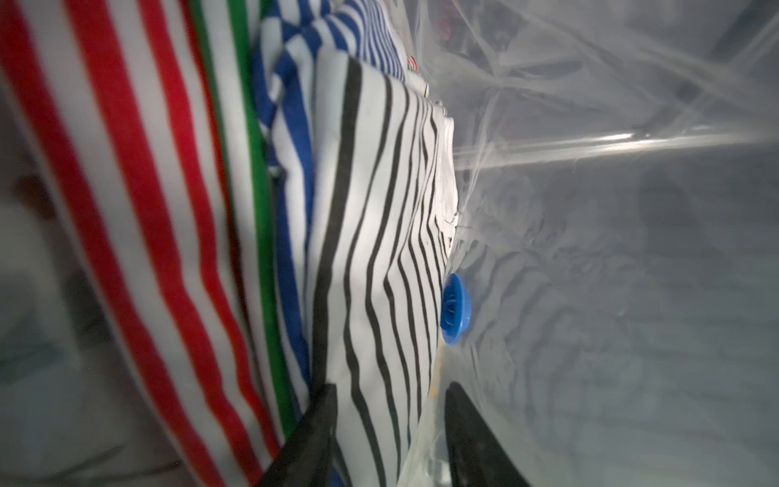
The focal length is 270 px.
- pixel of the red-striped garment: (126, 211)
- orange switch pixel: orange switch not found
